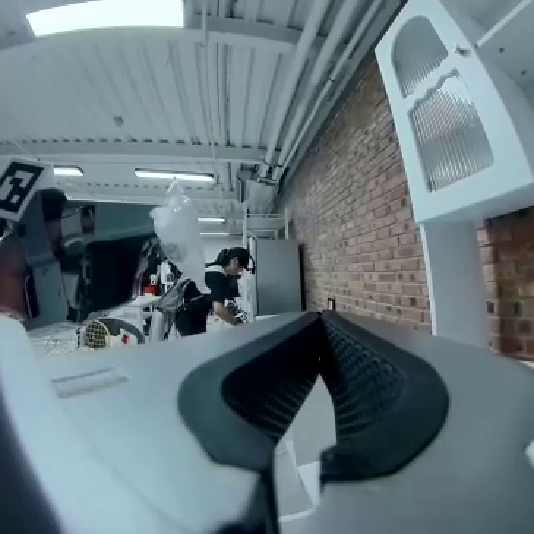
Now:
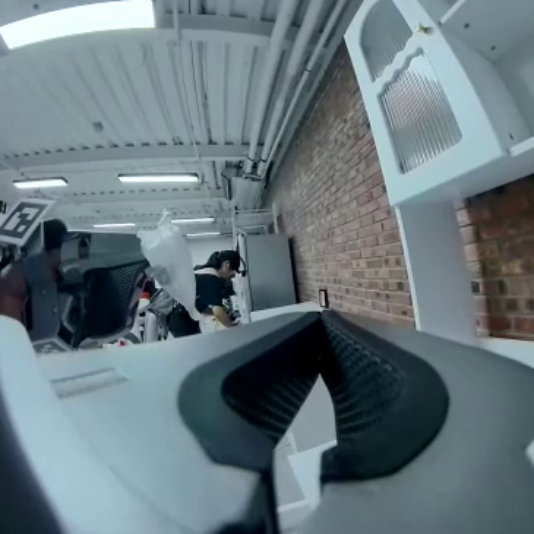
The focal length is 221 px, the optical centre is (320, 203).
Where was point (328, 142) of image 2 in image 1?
[347, 152]
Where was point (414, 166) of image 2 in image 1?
[443, 185]
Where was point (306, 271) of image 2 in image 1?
[315, 279]
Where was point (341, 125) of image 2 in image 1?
[362, 136]
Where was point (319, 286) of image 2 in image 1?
[328, 295]
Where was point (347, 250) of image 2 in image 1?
[360, 262]
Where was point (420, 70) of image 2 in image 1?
[454, 91]
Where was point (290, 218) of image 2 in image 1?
[302, 225]
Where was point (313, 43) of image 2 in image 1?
[338, 53]
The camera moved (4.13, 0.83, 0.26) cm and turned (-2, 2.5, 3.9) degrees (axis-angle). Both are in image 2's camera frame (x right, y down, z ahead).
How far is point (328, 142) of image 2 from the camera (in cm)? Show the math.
Match in image 1: (347, 152)
Lens distortion: small
Corrected for the turn = (347, 152) rotated by (2, -2.5, -3.9) degrees = (334, 143)
Shift in x = 334 - 328 = 6 px, too small to triangulate
Estimated depth ≈ 150.5 cm
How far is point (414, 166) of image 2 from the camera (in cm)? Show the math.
Match in image 1: (443, 185)
Lens distortion: too large to triangulate
Estimated depth ≈ 45.8 cm
